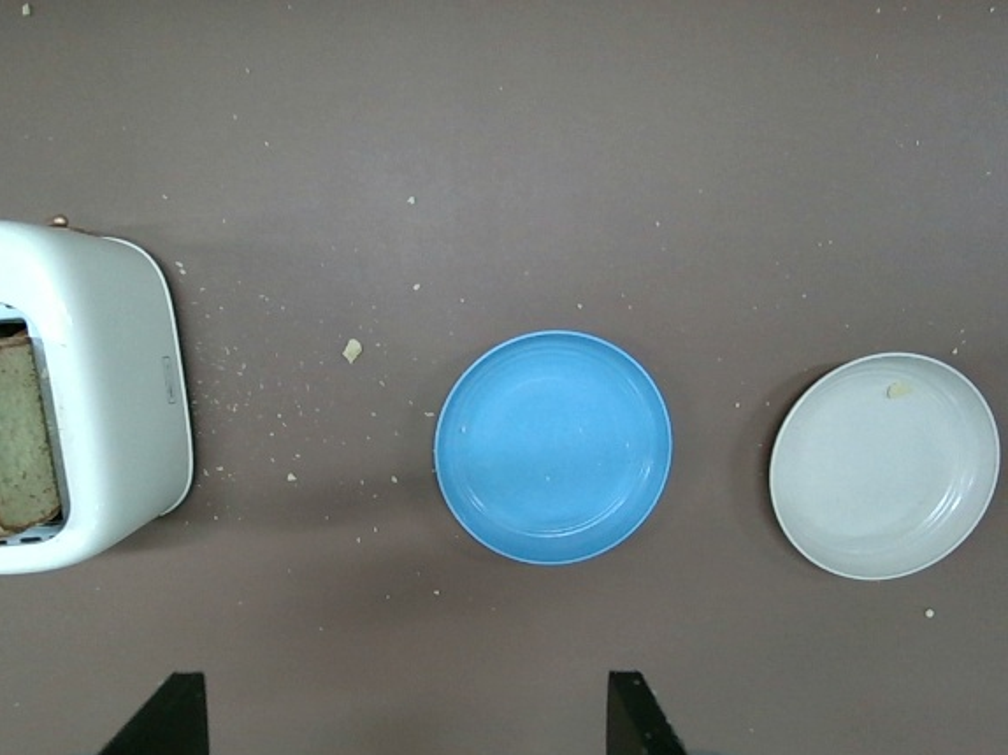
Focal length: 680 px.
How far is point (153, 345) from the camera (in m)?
0.508
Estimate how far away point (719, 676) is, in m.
0.625
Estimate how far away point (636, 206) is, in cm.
55.9
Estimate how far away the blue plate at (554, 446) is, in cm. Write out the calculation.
Actual size ~ 19.9 cm
Edge pixels: (434, 447), (671, 447)
Size in the image = 671 - 434 = 237 px
Distance from the camera = focal length * actual size / size in the image = 680 * 19.9 / 237 = 57.1 cm
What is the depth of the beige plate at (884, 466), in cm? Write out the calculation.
Actual size ~ 19.8 cm
Edge pixels: (885, 353), (885, 578)
Size in the image = 578 - 353 = 225 px
Distance from the camera = focal length * actual size / size in the image = 680 * 19.8 / 225 = 59.8 cm
